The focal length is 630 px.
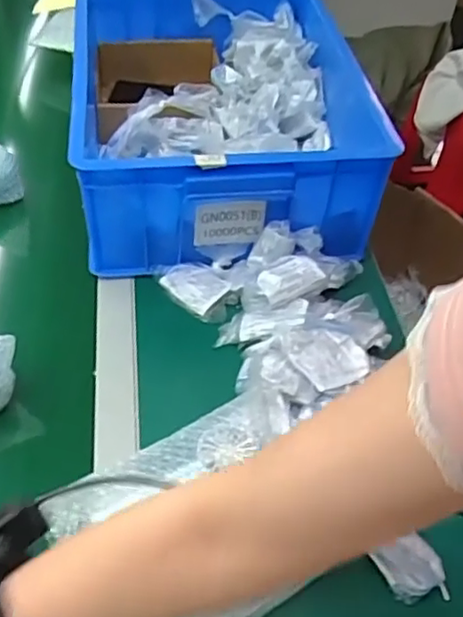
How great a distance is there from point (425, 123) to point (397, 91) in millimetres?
350

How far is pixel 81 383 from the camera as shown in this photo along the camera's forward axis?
1.031 metres

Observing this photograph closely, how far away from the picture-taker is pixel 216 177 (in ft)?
2.119

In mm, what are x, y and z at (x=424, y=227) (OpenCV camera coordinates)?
(449, -188, 1502)

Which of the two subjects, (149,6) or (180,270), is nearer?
(180,270)

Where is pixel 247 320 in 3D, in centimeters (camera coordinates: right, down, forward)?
(1.6, 1.2, 66.1)

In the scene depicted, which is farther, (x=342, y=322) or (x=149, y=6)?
(x=149, y=6)

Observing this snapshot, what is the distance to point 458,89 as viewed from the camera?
139.6 cm

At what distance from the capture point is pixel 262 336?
0.651 metres

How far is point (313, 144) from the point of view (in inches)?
32.61

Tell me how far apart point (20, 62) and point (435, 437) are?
5.718 feet

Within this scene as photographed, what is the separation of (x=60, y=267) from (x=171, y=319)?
28.3cm

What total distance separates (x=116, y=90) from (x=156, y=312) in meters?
0.472

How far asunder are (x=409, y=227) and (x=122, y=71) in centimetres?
79.2

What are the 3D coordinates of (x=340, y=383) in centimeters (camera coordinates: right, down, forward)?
(10.4, 7.2, 60.6)

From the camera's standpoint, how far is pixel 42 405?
1016mm

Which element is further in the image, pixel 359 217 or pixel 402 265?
pixel 402 265

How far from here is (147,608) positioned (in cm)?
33.9

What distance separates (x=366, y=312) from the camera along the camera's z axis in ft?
2.115

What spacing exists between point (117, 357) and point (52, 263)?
0.972 ft

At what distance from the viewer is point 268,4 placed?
941 mm

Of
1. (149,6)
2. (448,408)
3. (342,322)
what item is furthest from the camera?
(149,6)

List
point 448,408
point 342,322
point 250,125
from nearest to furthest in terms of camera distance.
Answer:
point 448,408
point 342,322
point 250,125
